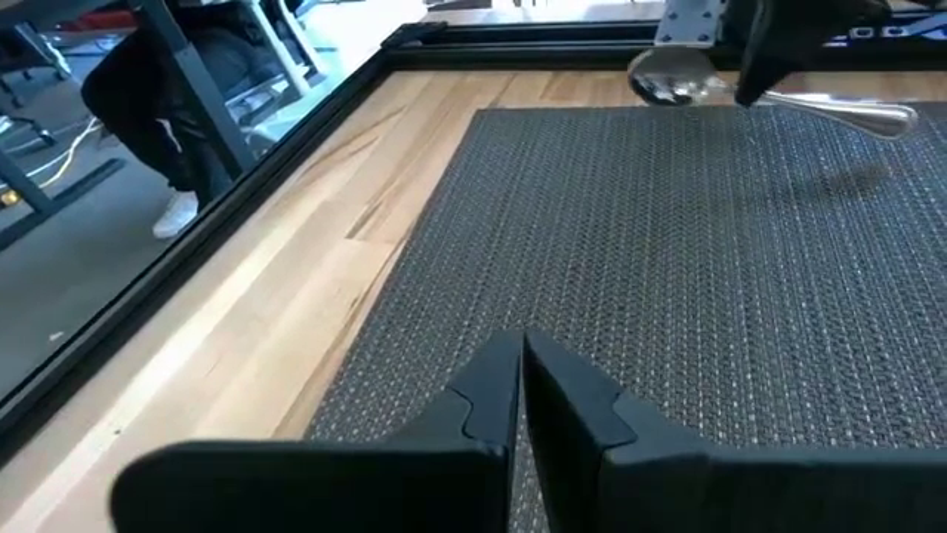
Query: What is the vertical displacement of the silver spoon at column 873, row 117 from the gripper axis in the gripper's frame? Measure in mm. Just the number. Count down as positive.
Result: -44
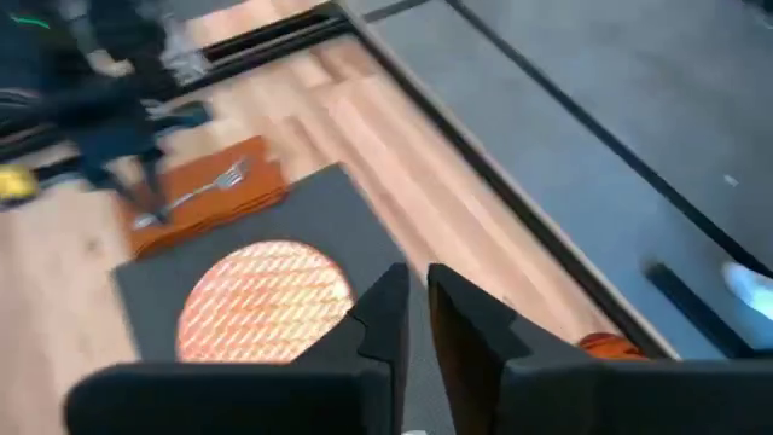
Query: What is the vertical displacement of the round orange-patterned plate at column 269, row 300 from the gripper axis in the gripper's frame? Measure in mm. Just the number. Positive means down.
Result: +226
